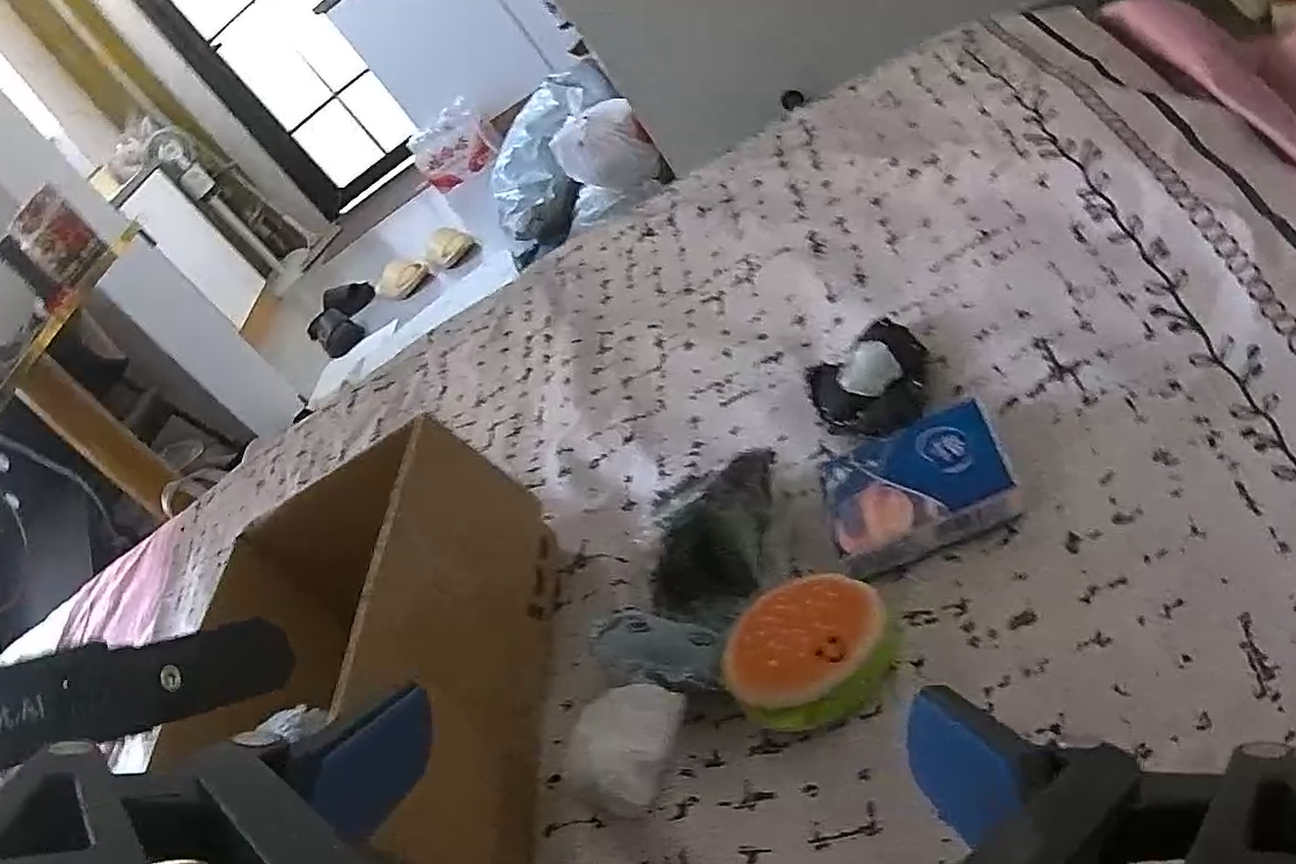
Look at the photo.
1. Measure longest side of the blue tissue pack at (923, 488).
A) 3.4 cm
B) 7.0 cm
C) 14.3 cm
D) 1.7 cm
B
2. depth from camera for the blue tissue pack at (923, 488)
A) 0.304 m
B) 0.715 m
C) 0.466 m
A
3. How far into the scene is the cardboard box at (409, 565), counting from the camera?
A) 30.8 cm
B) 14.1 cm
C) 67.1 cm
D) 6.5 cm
A
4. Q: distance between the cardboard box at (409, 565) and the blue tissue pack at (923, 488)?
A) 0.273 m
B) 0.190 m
B
